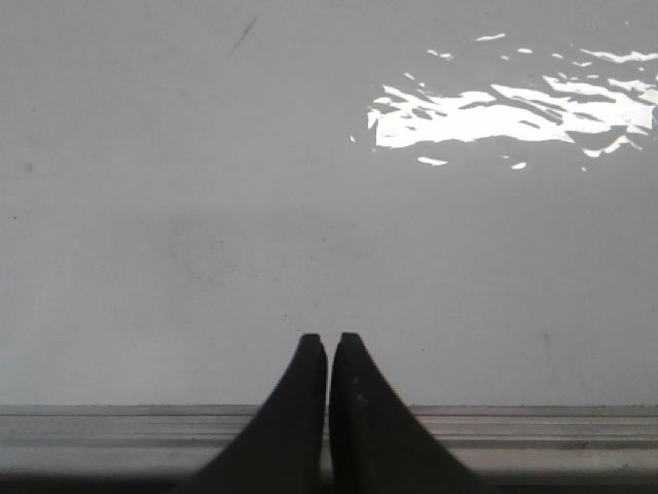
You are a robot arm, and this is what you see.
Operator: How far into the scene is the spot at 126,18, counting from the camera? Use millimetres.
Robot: 185 millimetres
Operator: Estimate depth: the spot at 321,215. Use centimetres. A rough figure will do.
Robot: 16 centimetres
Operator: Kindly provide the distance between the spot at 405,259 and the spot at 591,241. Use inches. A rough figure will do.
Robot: 2 inches
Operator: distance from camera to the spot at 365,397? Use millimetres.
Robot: 85 millimetres
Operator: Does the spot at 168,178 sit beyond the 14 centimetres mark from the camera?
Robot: Yes
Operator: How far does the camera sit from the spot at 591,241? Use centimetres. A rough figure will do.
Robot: 16 centimetres
